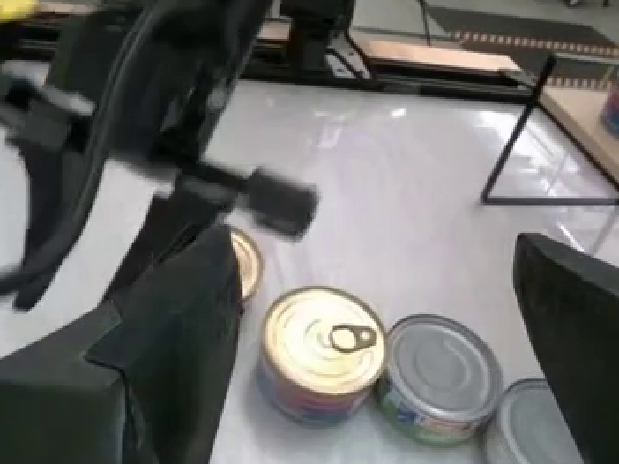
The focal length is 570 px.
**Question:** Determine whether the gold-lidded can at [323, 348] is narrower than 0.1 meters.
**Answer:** Yes.

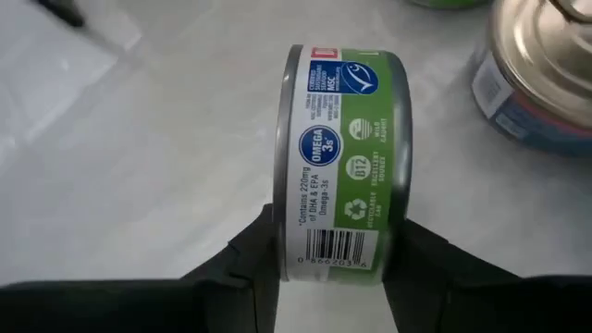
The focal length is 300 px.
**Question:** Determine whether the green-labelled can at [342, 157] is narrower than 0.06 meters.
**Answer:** Yes.

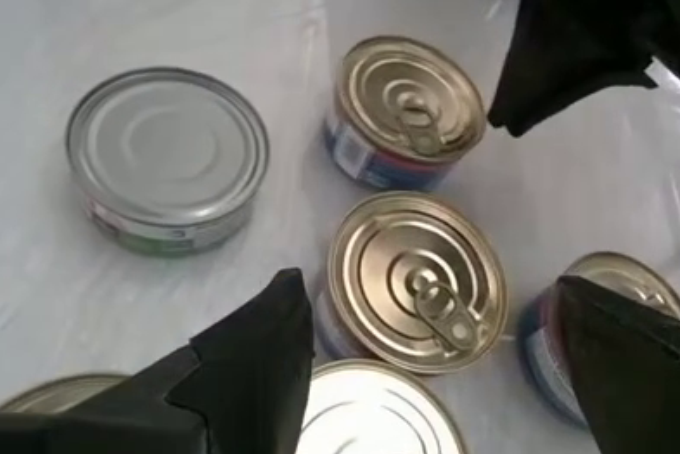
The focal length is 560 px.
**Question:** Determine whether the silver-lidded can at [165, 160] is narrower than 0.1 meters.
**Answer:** Yes.

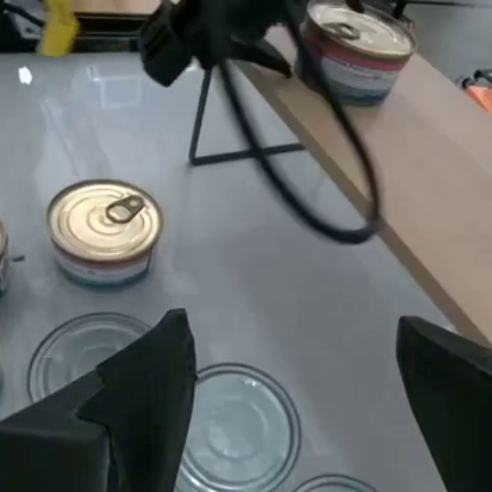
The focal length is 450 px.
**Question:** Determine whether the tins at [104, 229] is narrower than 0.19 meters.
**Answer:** Yes.

